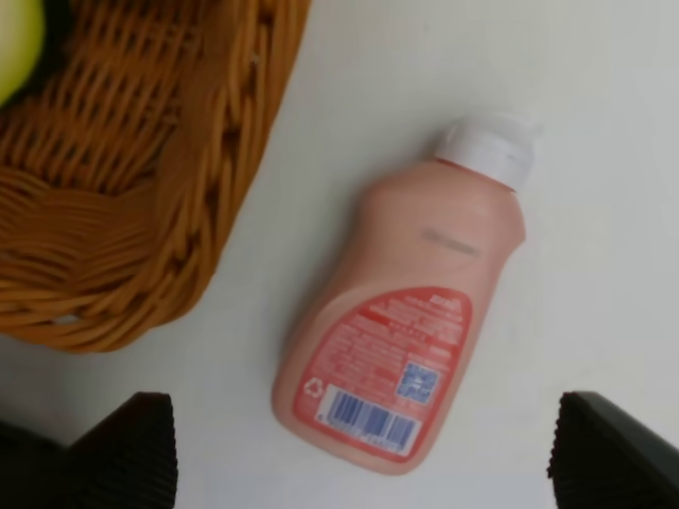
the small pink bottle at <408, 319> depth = 18.0 cm.
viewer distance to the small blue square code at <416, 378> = 18.2 cm.
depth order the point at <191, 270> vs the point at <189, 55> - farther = The point at <189, 55>.
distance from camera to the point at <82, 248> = 16.9 cm.
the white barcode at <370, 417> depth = 18.3 cm.
